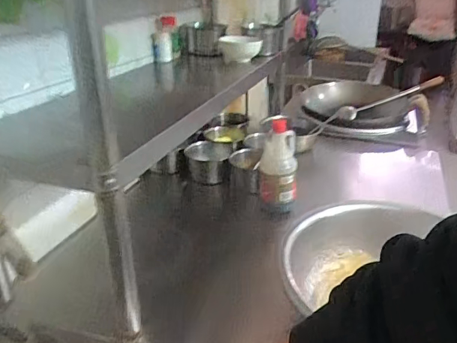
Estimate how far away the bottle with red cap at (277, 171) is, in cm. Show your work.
Edge pixels: (279, 115), (279, 215)
Actual size ≈ 23.6 cm
Size in pixels = 215 − 115 = 100 px
Focal length ≈ 430 px
Depth = focal length × actual size / size in pixels = 430 × 23.6 / 100 = 101.5 cm
